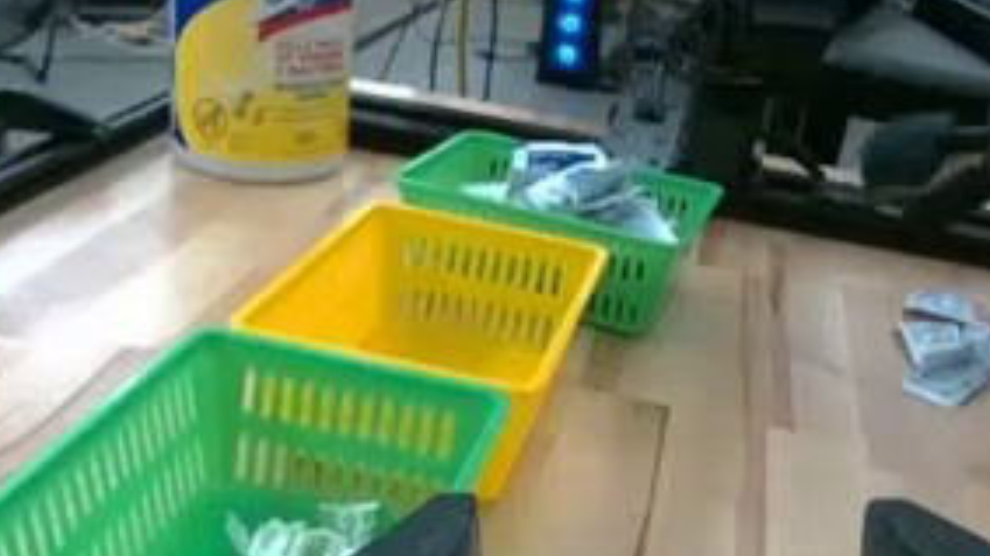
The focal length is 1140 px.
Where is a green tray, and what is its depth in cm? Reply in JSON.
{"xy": [470, 159], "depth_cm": 69.3}
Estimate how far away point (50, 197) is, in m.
0.65
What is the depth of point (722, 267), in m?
0.70
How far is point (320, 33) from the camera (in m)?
0.70
